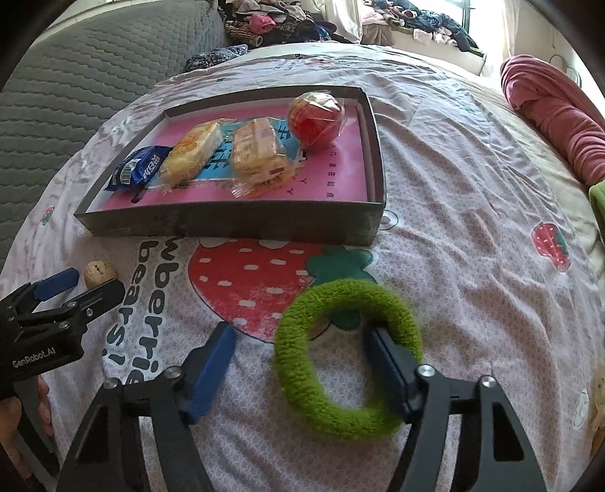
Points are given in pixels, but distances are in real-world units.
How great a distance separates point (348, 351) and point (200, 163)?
0.653ft

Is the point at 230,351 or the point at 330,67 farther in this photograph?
the point at 330,67

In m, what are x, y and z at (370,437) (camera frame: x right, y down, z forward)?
(0.029, 0.070, 0.072)

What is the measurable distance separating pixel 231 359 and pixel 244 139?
0.17 metres

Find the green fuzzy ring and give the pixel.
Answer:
[346,359]

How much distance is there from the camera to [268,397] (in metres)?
0.10

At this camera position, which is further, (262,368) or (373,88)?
(373,88)

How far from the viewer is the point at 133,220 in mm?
156

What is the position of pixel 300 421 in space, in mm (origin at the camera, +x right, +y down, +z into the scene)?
(0, 71, 88)

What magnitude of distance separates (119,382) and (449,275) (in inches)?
6.99

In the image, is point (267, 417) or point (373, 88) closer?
point (267, 417)

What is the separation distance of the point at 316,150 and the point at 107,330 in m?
0.23

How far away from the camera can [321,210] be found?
12.7cm

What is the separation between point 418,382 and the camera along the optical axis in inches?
2.69

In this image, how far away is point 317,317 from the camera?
4.23 inches

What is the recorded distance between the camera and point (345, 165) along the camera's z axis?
181mm

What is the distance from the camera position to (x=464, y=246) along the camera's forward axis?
5.18 inches

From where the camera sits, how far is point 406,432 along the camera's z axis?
0.08 m
